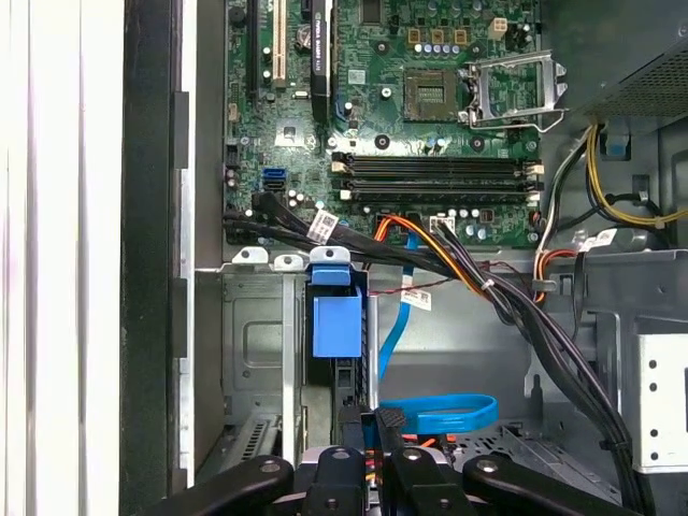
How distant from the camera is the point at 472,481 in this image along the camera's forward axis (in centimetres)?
10.6

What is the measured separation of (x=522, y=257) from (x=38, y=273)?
15.27 inches

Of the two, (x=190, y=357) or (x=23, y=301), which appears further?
(x=23, y=301)

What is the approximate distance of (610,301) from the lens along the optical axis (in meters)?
0.258

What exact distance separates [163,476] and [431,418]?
117mm

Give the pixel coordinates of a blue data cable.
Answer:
(441, 413)

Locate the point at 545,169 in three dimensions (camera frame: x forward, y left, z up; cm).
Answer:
(34.6, -16.6, 7.8)

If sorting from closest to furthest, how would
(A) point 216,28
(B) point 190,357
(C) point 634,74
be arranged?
(B) point 190,357 < (C) point 634,74 < (A) point 216,28

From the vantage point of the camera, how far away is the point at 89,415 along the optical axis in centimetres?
33.5

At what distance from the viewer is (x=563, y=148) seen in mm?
347

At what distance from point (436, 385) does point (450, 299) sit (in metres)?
0.071

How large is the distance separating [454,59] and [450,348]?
0.232 m

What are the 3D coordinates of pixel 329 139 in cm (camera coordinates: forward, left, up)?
(33.0, 1.0, 9.7)

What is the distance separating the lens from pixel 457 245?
0.284m

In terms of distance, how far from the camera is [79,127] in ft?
1.118

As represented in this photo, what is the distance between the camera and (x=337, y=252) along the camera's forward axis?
185 mm

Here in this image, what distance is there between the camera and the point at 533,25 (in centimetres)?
33.9
